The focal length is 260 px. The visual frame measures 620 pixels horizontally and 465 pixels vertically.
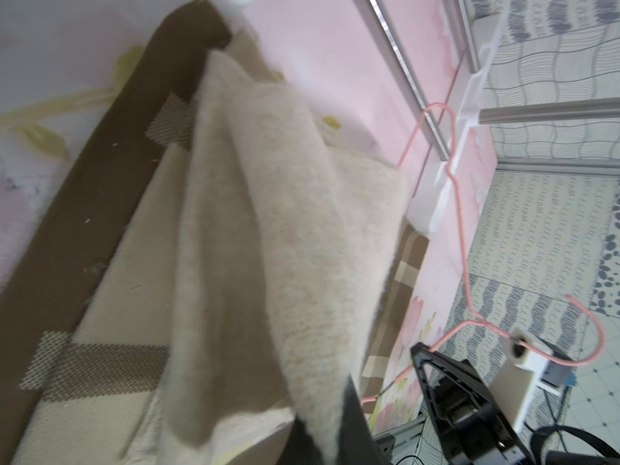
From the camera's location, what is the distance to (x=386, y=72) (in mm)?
317

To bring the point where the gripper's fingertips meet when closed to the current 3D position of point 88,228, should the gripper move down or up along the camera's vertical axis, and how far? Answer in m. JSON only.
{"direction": "up", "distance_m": 0.051}

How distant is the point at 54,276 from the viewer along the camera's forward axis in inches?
6.26

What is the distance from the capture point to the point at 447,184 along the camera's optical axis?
15.77 inches

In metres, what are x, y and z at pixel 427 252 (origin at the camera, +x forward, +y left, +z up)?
(0.507, -0.238, -0.038)

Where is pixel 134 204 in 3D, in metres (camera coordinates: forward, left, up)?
(0.174, 0.110, 0.017)

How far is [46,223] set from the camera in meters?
0.15

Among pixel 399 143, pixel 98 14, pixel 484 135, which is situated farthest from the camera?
pixel 484 135

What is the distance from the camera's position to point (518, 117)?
359 mm

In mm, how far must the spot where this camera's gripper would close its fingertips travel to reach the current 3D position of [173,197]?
154

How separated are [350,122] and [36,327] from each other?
11.54 inches

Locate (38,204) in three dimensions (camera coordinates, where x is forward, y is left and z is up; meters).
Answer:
(0.151, 0.145, 0.014)

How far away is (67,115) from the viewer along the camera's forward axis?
0.15 m

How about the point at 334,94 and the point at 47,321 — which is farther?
the point at 334,94

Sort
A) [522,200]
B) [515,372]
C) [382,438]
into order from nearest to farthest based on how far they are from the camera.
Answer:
[515,372] → [382,438] → [522,200]

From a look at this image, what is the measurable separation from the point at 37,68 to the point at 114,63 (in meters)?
0.03

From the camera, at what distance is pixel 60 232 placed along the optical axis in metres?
0.16

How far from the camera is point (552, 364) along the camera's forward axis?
25.0 centimetres

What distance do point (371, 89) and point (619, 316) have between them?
2.359 feet

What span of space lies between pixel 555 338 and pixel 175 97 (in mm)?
842

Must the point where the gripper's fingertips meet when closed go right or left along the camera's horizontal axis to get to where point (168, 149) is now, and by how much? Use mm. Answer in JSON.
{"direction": "left", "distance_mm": 100}

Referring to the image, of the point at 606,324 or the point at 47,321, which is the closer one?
the point at 47,321

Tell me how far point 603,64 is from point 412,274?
1.623 feet

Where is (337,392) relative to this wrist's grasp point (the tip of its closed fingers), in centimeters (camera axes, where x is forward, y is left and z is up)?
(-2.1, 0.0, 0.5)

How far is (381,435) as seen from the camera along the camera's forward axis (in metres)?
0.51

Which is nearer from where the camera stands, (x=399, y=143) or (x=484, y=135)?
(x=399, y=143)

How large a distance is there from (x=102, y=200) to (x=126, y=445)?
165 mm
